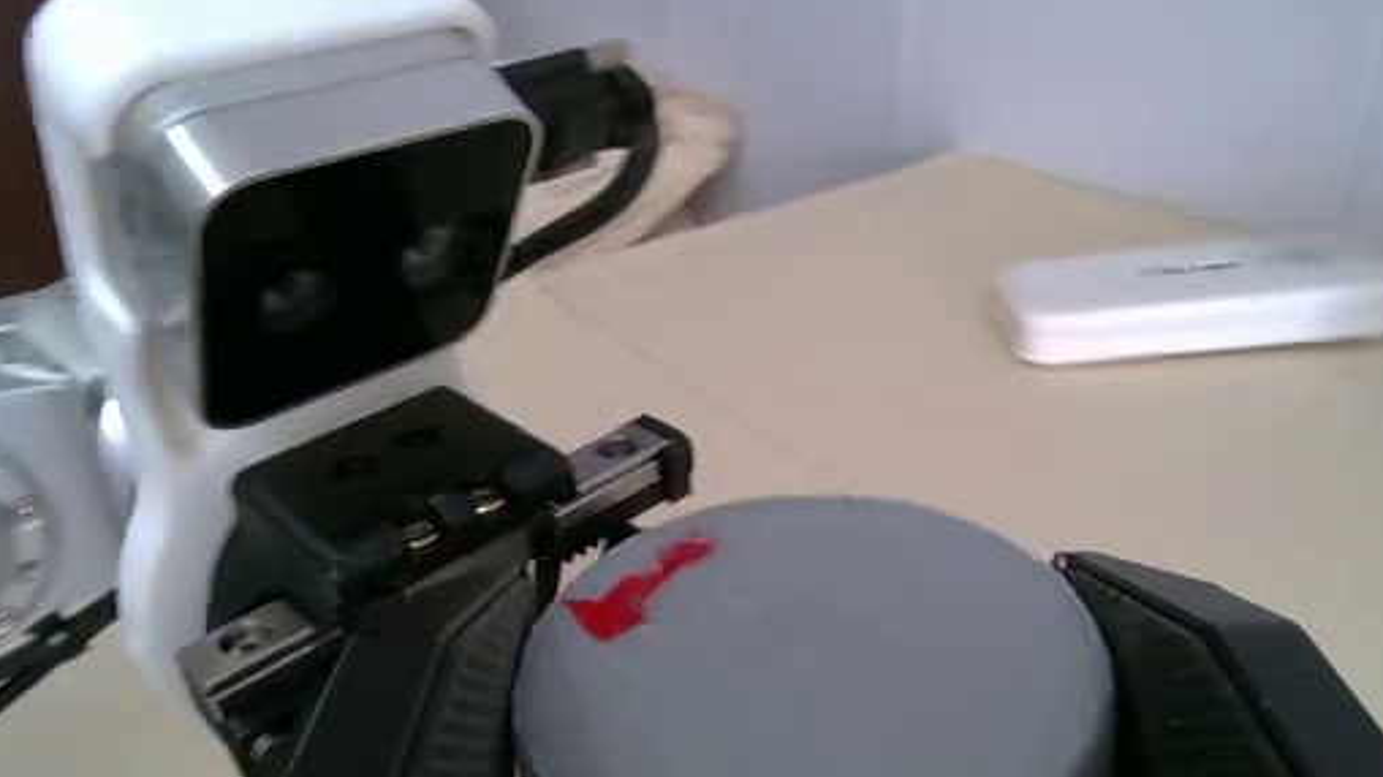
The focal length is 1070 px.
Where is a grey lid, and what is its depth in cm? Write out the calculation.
Location: (816, 734)
Edges: (517, 734), (1112, 734)
Size in the image = 1112 - 517 = 595 px
Physical size ≈ 4.6 cm
Distance from the camera = focal length × physical size / size in the image = 1070 × 4.6 / 595 = 8.3 cm
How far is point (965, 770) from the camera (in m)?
0.078
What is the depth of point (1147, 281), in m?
0.532
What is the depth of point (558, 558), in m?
0.144
